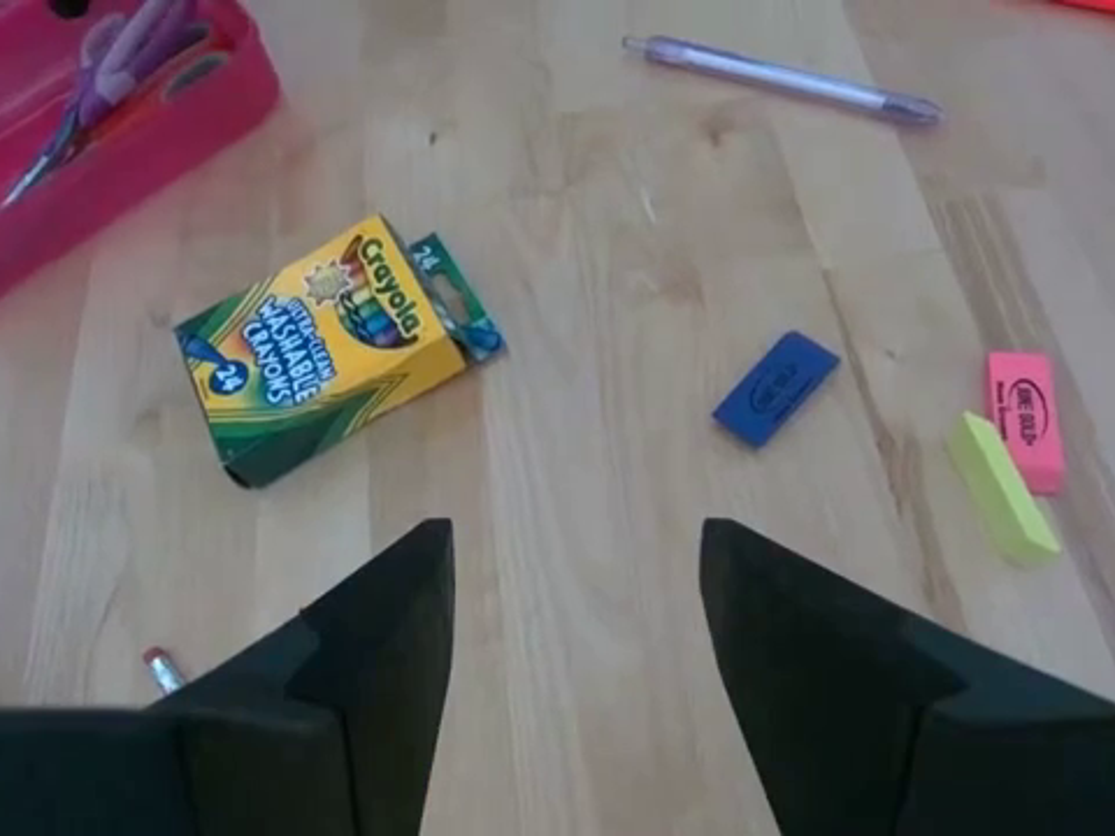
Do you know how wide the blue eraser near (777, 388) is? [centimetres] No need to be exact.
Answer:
Around 2cm, I'd say.
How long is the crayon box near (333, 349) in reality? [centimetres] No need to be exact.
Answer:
Around 12cm long.
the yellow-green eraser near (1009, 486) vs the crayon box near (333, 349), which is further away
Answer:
The more distant is the crayon box.
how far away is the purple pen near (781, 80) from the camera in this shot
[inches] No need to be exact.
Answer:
Close to 13in.
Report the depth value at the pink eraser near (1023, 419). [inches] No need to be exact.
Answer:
I'd say 10in.
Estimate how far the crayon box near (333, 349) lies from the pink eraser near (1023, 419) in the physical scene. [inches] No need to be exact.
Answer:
My estimate is 9in.
